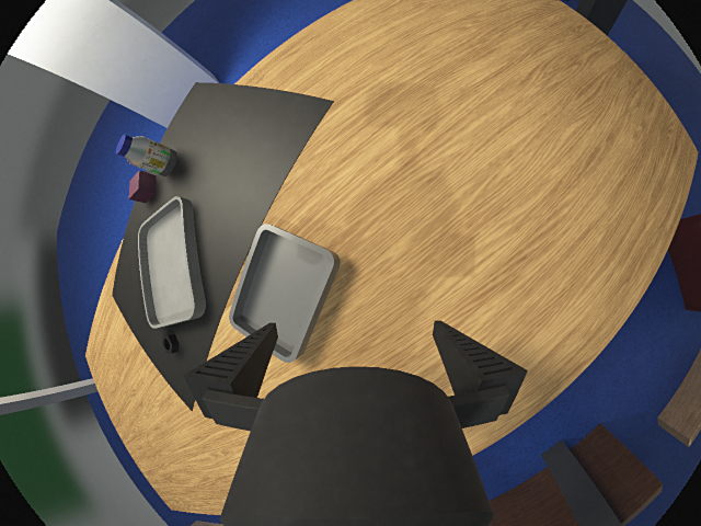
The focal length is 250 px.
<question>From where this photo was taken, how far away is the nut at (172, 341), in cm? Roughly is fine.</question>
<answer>Approximately 27cm.</answer>
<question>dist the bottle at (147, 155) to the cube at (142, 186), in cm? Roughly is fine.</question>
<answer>I get 6cm.</answer>
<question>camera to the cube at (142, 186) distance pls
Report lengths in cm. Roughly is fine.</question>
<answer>Estimated at 29cm.</answer>
